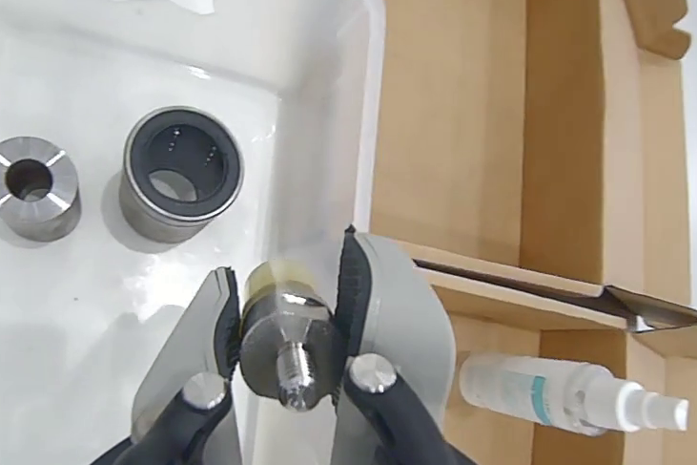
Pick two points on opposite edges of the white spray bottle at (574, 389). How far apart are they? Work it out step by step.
Real size ≈ 4.0 cm
Opposite edges: (566, 431), (580, 362)
Size in pixels = √((580 - 566)² + (431 - 362)²) = 70 px
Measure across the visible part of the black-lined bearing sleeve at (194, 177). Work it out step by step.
Real size ≈ 5.0 cm
Opposite edges: (122, 169), (241, 183)
Size in pixels = √((241 - 122)² + (183 - 169)²) = 120 px
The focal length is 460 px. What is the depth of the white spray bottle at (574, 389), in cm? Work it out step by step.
Depth = focal length · real size / size in pixels = 460 · 4.0 / 70 = 26.3 cm
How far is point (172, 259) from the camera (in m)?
0.262
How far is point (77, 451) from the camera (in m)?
0.236
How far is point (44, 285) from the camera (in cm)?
23.6
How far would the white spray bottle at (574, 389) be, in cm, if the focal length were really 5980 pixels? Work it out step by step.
Depth = focal length · real size / size in pixels = 5980 · 4.0 / 70 = 341.7 cm
